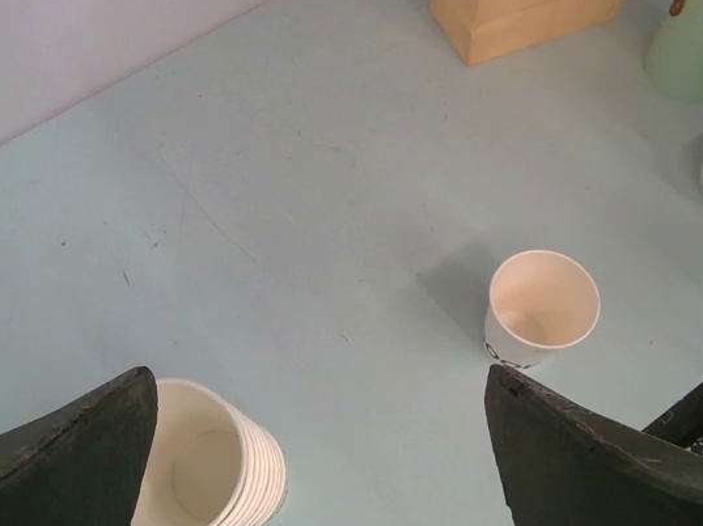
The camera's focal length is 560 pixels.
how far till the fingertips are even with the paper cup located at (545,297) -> Around 25.8 cm to go.
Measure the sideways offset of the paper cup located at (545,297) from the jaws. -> About 20.5 cm to the right, I think.
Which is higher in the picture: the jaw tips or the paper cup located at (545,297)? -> In the picture, the paper cup located at (545,297) appears higher than the jaw tips.
